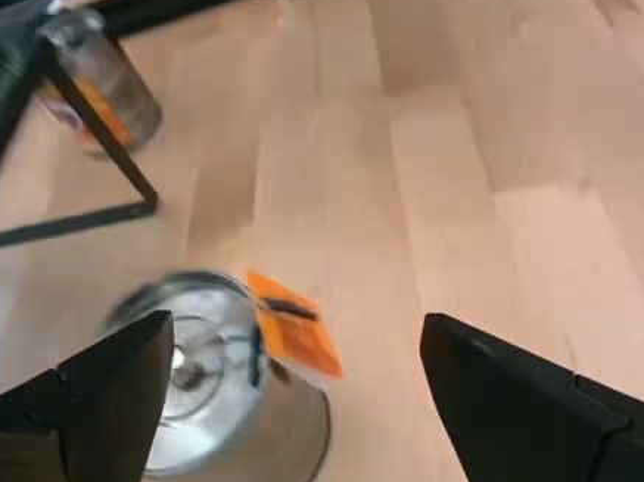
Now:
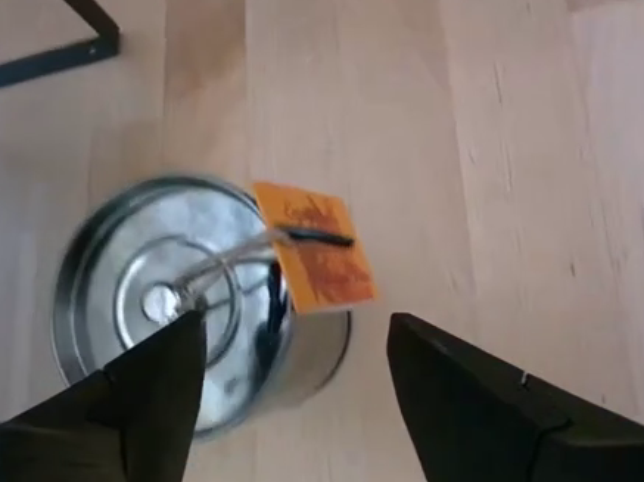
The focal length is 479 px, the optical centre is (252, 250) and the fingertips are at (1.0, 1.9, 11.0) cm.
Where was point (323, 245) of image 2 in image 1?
[295, 317]
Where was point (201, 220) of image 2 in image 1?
[207, 307]
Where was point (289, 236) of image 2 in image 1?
[270, 307]
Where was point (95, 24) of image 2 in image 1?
[142, 191]
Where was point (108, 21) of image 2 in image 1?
[151, 190]
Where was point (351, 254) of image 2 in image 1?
[316, 328]
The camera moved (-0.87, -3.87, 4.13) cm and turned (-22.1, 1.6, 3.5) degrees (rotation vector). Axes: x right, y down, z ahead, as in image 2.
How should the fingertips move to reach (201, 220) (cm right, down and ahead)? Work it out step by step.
Same point in image 1: (207, 307)
Lens distortion: small
Corrected for the turn = (207, 307) rotated by (22.1, -1.6, -3.5) degrees = (190, 122)
Shift in y = 122 - 220 = -98 px
Pixels from centre = 122 - 250 = -128 px
Depth = (focal length × move down - pixels from centre × move ahead) / shift = (479 × (-3.87) - (-128) × 4.13) / (-98) = (-1853.73 - (-528.64)) / (-98) = -1325.09 / (-98) = 13.5 cm
Right of the camera = (x - centre x) × depth / focal length = (201 - 252) × 13.5 / 479 = -1.4 cm
Down from the camera = (y - centre y) × depth / focal length = (220 - 250) × 13.5 / 479 = -0.8 cm
Offset = (right, down, depth) - fingertips = (-1.4, -0.8, 13.5) - (1.0, 1.9, 11.0) = (-2.4, -2.7, 2.5) cm
Is that point where the fingertips would close? no
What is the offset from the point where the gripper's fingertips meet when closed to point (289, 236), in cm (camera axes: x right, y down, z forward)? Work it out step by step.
Same point in image 1: (270, 307)
Lens distortion: small
Corrected for the turn = (270, 307) rotated by (22.1, -1.6, -3.5) degrees = (255, 118)
Shift in y = 118 - 236 = -118 px
Pixels from centre = 118 - 250 = -132 px
Depth = (focal length × move down - pixels from centre × move ahead) / shift = (479 × (-3.87) - (-132) × 4.13) / (-118) = (-1853.73 - (-545.16)) / (-118) = -1308.57 / (-118) = 11.1 cm
Right of the camera = (x - centre x) × depth / focal length = (289 - 252) × 11.1 / 479 = 0.9 cm
Down from the camera = (y - centre y) × depth / focal length = (236 - 250) × 11.1 / 479 = -0.3 cm
Offset = (right, down, depth) - fingertips = (0.9, -0.3, 11.1) - (1.0, 1.9, 11.0) = (-0.1, -2.2, 0.1) cm
Is that point where the fingertips would close? no
